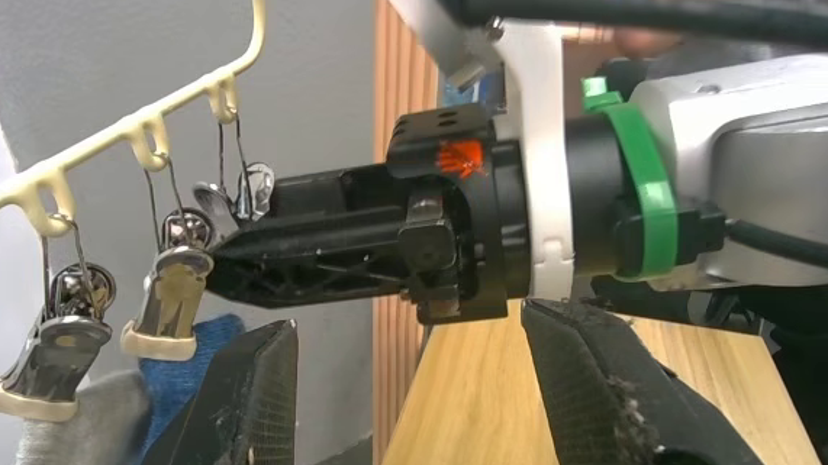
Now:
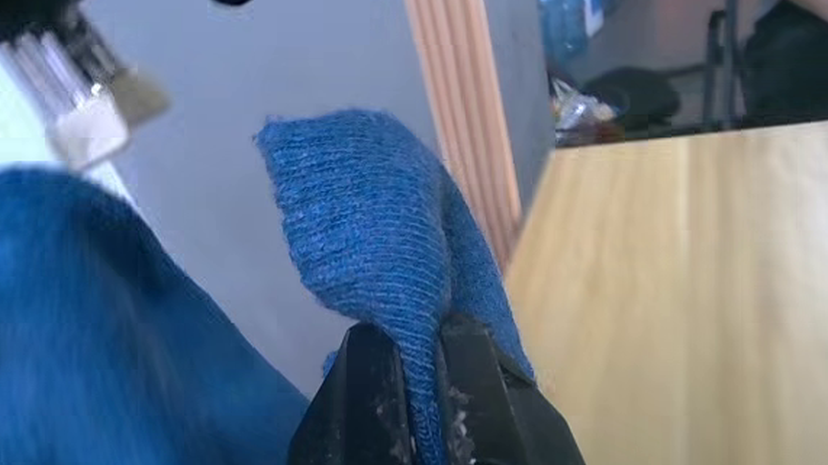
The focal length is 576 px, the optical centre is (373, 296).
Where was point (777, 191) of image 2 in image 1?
hidden
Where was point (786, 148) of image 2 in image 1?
hidden
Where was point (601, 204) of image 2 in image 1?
[483, 345]
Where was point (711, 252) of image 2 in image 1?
hidden
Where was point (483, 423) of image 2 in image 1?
on the gripper
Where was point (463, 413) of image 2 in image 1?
on the gripper
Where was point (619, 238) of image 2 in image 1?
[494, 378]
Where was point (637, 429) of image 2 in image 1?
out of view
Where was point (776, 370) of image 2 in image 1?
out of view
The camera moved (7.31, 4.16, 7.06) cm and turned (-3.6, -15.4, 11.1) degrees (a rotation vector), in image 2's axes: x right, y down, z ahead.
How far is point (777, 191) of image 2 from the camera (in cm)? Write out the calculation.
In image 1: hidden, so can't triangulate
Estimated depth: about 33.5 cm
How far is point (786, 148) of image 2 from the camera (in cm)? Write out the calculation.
In image 1: hidden, so can't triangulate
Estimated depth: about 36.4 cm
